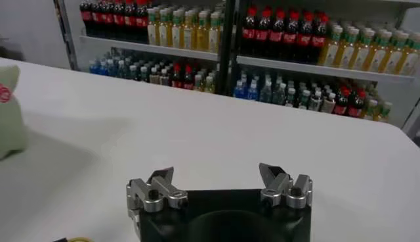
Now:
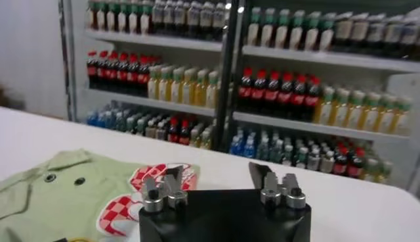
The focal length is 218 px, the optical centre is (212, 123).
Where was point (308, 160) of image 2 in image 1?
[310, 102]
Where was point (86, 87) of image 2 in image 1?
[83, 33]
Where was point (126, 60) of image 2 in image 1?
[122, 2]
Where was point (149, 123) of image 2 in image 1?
[153, 70]
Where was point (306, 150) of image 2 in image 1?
[308, 92]
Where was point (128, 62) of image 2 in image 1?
[124, 4]
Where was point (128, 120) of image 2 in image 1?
[131, 67]
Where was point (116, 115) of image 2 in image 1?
[118, 63]
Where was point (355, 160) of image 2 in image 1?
[356, 101]
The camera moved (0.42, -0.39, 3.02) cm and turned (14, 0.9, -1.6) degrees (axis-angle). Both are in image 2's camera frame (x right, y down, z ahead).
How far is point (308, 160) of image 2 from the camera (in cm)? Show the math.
Same point in image 1: (310, 102)
Lens distortion: small
Corrected for the turn = (310, 102) rotated by (-14, -0.9, 1.6) degrees = (306, 158)
Disparity in x = 306 - 308 = -2 px, too small to triangulate
Depth ~ 119.6 cm
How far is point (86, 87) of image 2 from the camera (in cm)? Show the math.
Same point in image 1: (83, 33)
Lens distortion: small
Corrected for the turn = (83, 33) rotated by (-14, -0.9, 1.6) degrees = (89, 87)
Disparity in x = 89 - 86 = 3 px, too small to triangulate
Depth ~ 142.8 cm
